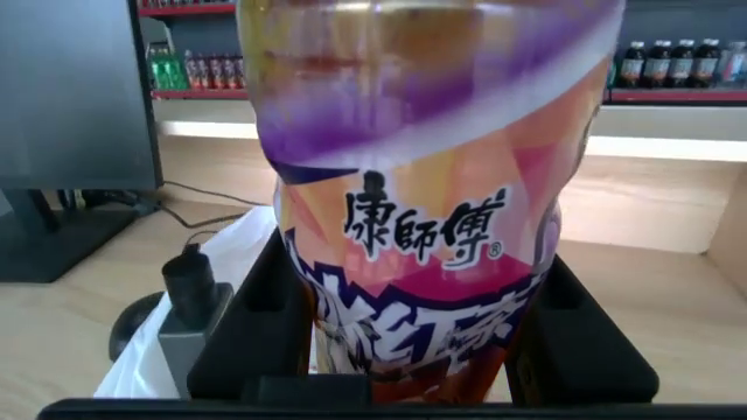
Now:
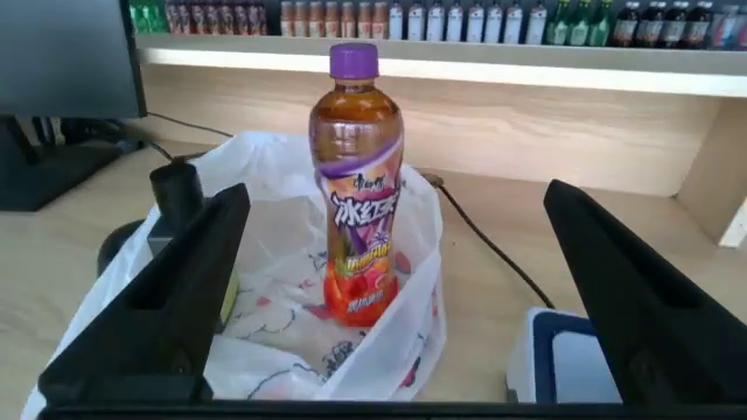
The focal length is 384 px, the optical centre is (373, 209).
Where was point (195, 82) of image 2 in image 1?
[211, 145]
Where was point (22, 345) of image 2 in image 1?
out of view
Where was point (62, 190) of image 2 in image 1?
[78, 260]
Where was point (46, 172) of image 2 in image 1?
[63, 240]
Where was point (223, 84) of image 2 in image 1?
[238, 146]
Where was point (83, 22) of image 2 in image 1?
[105, 99]
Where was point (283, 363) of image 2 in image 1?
out of view
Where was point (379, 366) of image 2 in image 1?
out of view
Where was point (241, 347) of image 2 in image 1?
out of view
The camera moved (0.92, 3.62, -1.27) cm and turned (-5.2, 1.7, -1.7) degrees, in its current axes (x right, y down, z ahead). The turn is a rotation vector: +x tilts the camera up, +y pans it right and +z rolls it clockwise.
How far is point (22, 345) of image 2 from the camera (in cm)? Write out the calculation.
Same point in image 1: out of view, so can't triangulate
Estimated depth ≈ 31.3 cm
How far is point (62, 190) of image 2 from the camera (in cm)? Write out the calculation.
Same point in image 1: (78, 260)
Lens distortion: small
With the camera's turn undone = (78, 260) rotated by (5.2, -1.7, 1.7) degrees = (61, 217)
Parallax in y = 217 - 190 = 27 px
Pixels from centre = 217 - 209 = 8 px
Depth = (focal length × move down - pixels from centre × move ahead) / parallax = (384 × 3.62 - 8 × (-1.27)) / 27 = (1390.08 - (-10.16)) / 27 = 1400.24 / 27 = 51.9 cm
